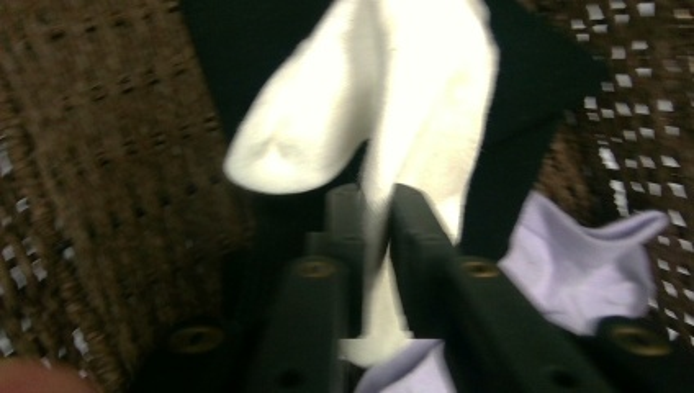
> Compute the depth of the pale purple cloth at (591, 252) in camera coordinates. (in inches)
Approximately 6.4 in
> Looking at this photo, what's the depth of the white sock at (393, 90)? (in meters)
Approximately 0.100 m
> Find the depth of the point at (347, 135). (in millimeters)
Approximately 129 mm
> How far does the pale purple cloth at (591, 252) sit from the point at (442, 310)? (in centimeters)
Approximately 12.9 cm
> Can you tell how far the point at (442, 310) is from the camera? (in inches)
Approximately 2.8 in
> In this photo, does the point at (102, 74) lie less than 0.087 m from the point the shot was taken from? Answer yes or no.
No
